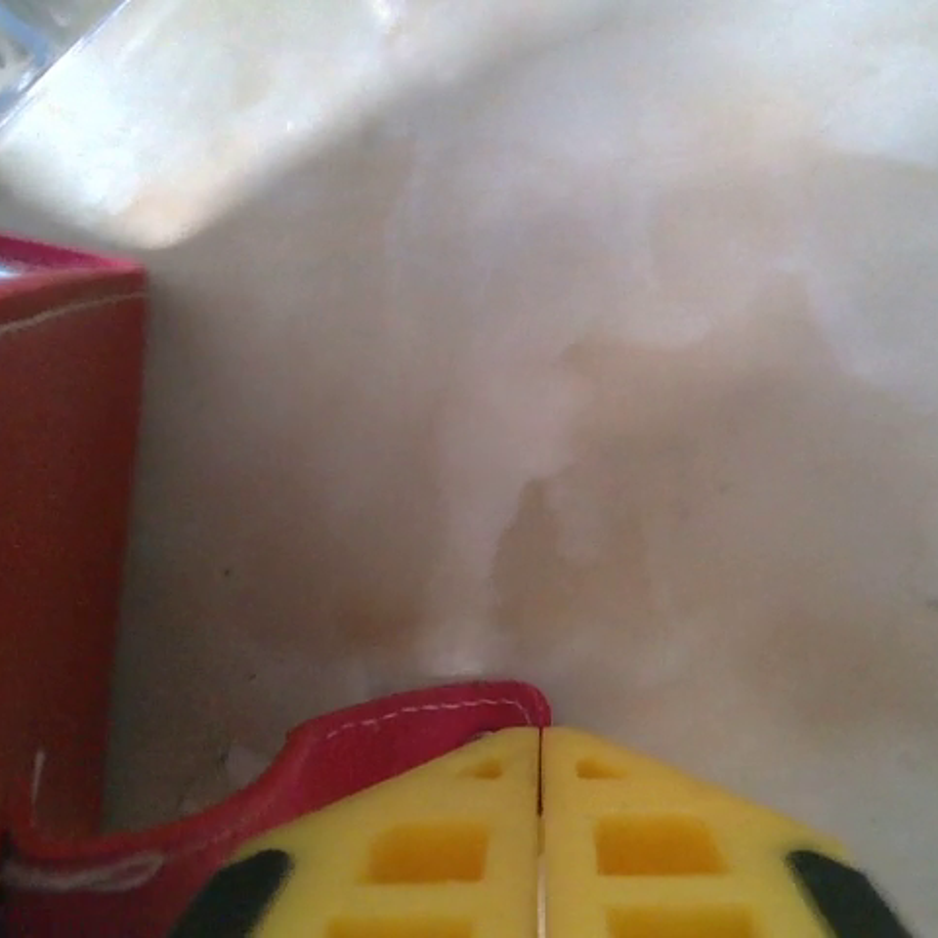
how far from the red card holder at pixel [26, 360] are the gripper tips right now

It measures 7.1 centimeters.

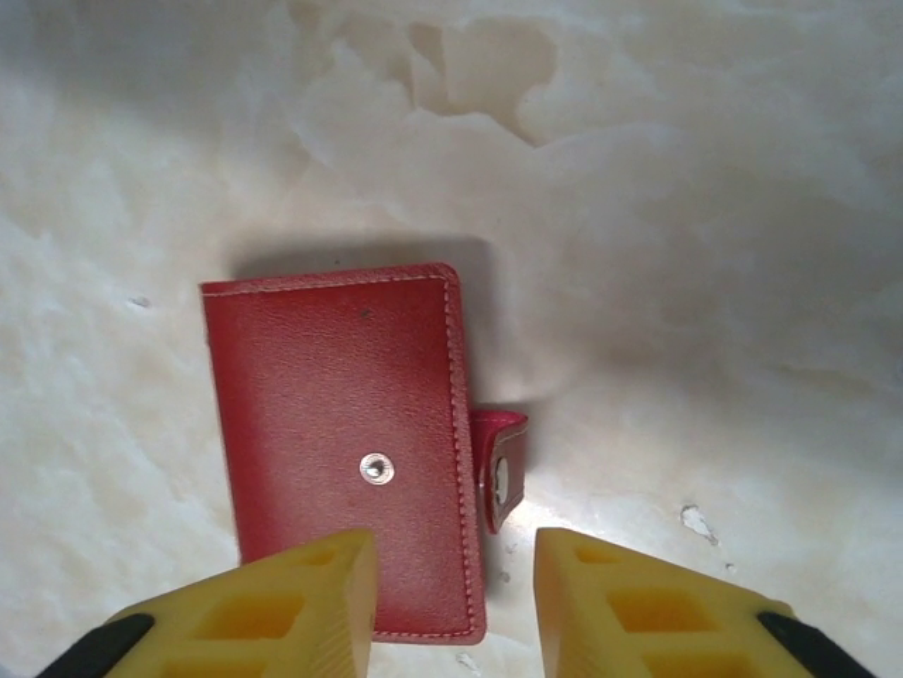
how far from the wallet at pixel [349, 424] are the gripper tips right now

It measures 6.2 centimeters.

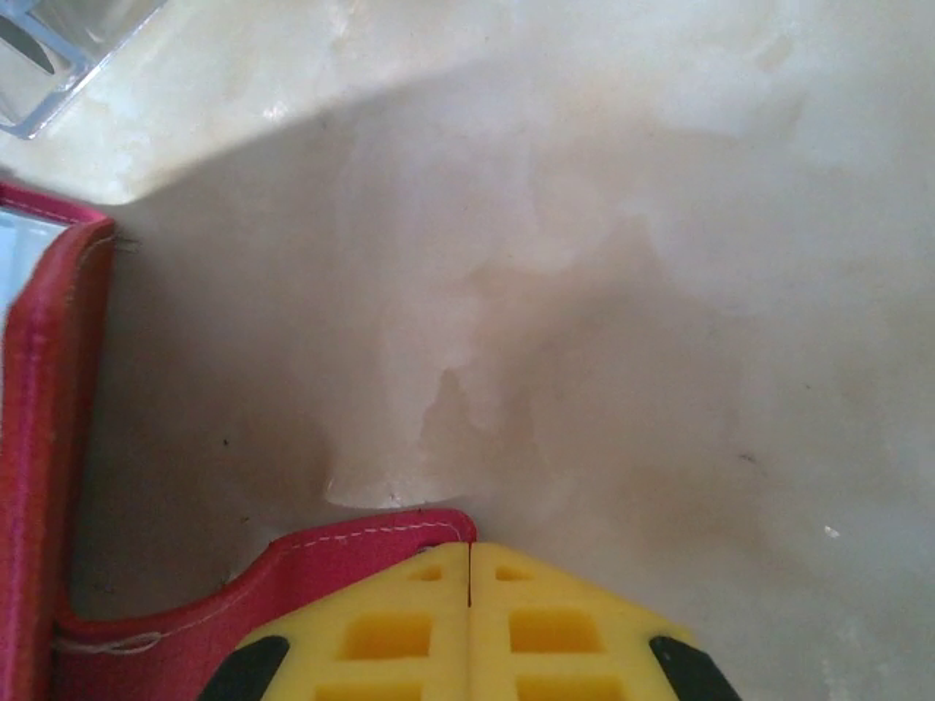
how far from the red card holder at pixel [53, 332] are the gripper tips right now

It measures 7.2 centimeters.

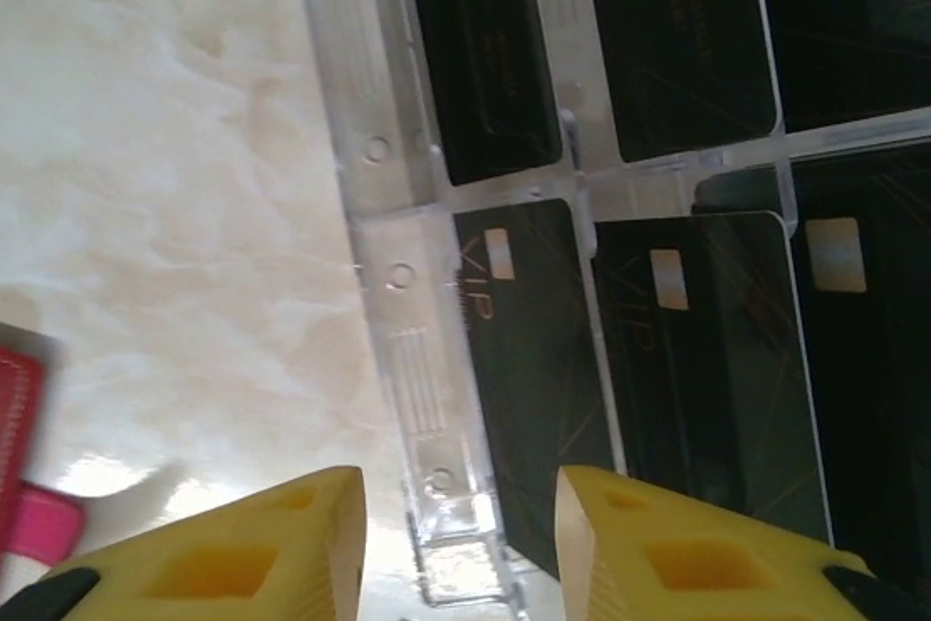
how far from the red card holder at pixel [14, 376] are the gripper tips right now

It measures 16.6 centimeters.

